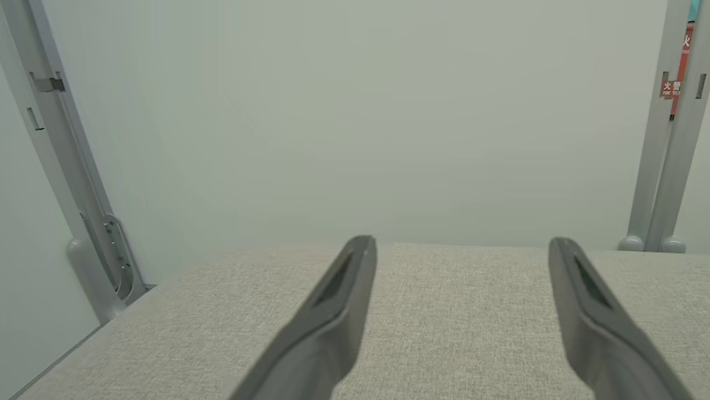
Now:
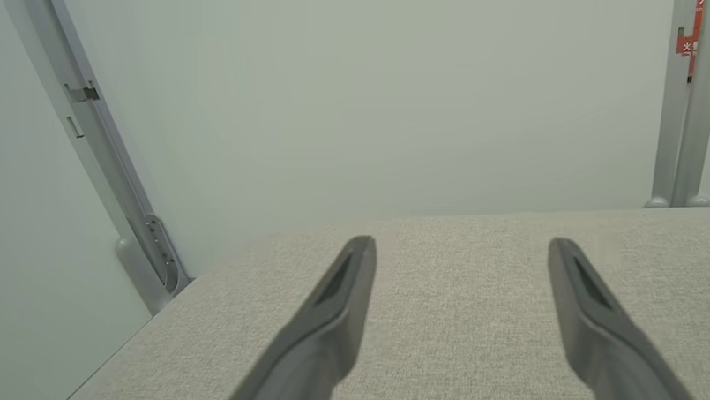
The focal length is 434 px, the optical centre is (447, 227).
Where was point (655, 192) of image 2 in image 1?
[631, 230]
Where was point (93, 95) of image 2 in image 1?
[59, 87]
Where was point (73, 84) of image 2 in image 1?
[39, 73]
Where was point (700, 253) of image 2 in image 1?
[676, 306]
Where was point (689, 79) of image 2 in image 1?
[671, 118]
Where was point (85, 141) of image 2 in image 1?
[45, 135]
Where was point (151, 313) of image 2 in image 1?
[100, 320]
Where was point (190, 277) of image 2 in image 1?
[147, 284]
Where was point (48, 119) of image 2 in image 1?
[6, 109]
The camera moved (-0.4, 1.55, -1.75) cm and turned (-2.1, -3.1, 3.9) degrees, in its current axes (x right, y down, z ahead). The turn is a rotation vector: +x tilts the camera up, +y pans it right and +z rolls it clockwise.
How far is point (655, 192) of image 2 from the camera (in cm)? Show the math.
Same point in image 1: (631, 230)
Lens distortion: small
Corrected for the turn = (631, 230) rotated by (2.1, 3.1, -3.9) degrees = (659, 200)
Parallax in y = 200 - 192 = 8 px, too small to triangulate
Estimated depth ≈ 72.1 cm
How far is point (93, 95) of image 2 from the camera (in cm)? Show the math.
Same point in image 1: (59, 87)
Lens distortion: too large to triangulate
Estimated depth ≈ 75.2 cm
